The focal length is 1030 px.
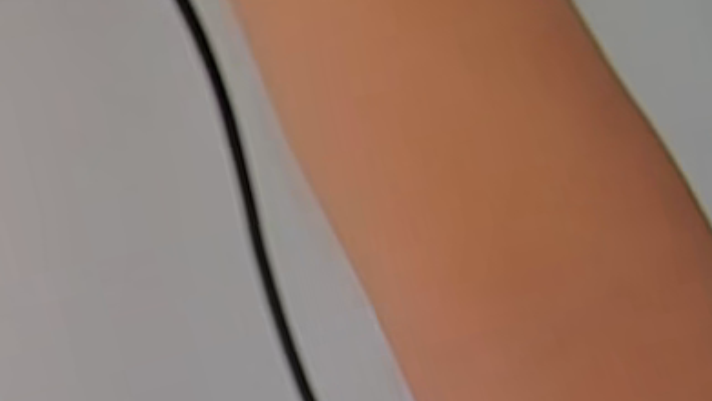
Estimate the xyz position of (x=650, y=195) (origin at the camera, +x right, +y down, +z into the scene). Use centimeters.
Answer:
(7.2, -0.1, 24.6)

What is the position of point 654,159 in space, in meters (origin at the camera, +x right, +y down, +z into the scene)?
(0.073, -0.010, 0.247)

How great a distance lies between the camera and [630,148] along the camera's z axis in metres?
0.247

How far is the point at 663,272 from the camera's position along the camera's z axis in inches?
9.51

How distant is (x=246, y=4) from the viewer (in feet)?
0.851

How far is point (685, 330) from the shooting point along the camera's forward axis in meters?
0.238

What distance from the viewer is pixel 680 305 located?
24.0 cm

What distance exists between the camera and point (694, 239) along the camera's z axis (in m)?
0.244

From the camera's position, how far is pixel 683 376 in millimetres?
235

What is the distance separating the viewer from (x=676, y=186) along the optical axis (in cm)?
24.6

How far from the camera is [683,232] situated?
24.4 cm
